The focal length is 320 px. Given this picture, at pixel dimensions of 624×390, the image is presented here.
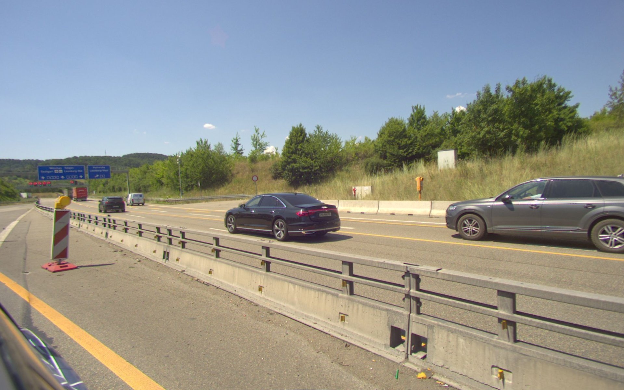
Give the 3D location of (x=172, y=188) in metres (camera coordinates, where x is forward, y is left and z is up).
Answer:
(68.85, 28.58, 1.08)

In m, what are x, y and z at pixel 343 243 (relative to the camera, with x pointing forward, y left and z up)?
(9.12, -1.01, -1.36)

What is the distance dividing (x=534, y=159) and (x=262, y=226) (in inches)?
686

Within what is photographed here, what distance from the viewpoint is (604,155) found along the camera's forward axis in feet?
55.3

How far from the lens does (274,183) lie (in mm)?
54352

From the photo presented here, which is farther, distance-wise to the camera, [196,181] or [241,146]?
[241,146]

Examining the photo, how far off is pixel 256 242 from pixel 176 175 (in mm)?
59423

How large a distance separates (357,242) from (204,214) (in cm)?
1672

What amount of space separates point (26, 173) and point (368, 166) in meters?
81.4

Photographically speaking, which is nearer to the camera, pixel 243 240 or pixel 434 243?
pixel 434 243

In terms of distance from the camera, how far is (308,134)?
169 ft

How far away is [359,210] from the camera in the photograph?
27.4 feet

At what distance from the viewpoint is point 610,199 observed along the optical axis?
7.08m

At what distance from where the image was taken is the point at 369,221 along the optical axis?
8463 mm

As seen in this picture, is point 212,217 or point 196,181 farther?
point 196,181

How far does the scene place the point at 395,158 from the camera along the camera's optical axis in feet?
135

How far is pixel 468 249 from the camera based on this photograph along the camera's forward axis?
7578 mm

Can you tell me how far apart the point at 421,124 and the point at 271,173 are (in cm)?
2569

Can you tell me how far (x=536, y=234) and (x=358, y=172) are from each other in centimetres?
3705

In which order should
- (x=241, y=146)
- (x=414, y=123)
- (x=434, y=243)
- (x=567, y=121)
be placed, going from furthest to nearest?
(x=241, y=146) → (x=414, y=123) → (x=567, y=121) → (x=434, y=243)

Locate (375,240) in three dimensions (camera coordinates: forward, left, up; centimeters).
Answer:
(953, -201, -132)

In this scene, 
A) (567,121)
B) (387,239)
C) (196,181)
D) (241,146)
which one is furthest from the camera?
(241,146)

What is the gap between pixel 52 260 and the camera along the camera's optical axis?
7790 mm
